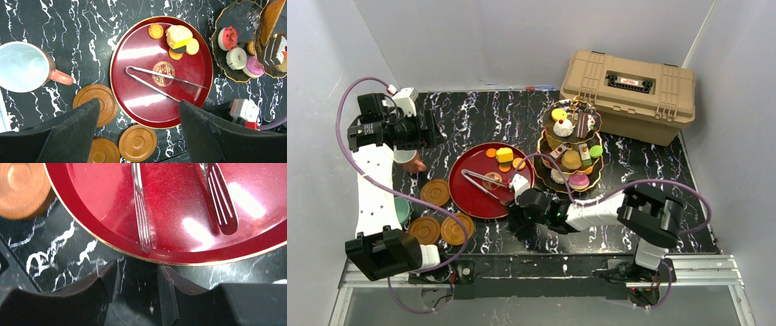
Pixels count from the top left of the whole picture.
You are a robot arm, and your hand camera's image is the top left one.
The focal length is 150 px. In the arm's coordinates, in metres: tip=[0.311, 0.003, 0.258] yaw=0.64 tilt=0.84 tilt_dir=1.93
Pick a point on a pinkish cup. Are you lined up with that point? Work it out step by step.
Pinkish cup: at (24, 66)
Where the gripper would land if lowered straight down: (112, 83)
Error right in the picture ≈ -0.180 m
Error up in the picture ≈ 0.038 m
Picture right, in the arm's axes = (cos(yaw), sin(yaw)) = (cos(0.64), sin(0.64)) = (0.802, 0.597)
Picture up, in the arm's axes = (-sin(yaw), cos(yaw)) = (-0.597, 0.802)
Move = error right × picture right + error up × picture up = -0.180 × (0.802, 0.597) + 0.038 × (-0.597, 0.802) = (-0.167, -0.077) m
New position = tip + move = (0.311, 0.003) + (-0.167, -0.077) = (0.144, -0.074) m
Length of the move = √((-0.167)² + (-0.077)²) = 0.184 m
Lined up (within 0.02 m)? 0.184 ≥ 0.02, so no
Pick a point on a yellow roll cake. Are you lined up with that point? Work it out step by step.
Yellow roll cake: at (179, 36)
Where the gripper would land if lowered straight down: (112, 83)
Error right in the picture ≈ 0.164 m
Error up in the picture ≈ 0.118 m
Picture right, in the arm's axes = (cos(yaw), sin(yaw)) = (cos(0.64), sin(0.64)) = (0.802, 0.597)
Picture up, in the arm's axes = (-sin(yaw), cos(yaw)) = (-0.597, 0.802)
Move = error right × picture right + error up × picture up = 0.164 × (0.802, 0.597) + 0.118 × (-0.597, 0.802) = (0.061, 0.193) m
New position = tip + move = (0.311, 0.003) + (0.061, 0.193) = (0.372, 0.196) m
Length of the move = √(0.061² + 0.193²) = 0.202 m
Lined up (within 0.02 m)? 0.202 ≥ 0.02, so no
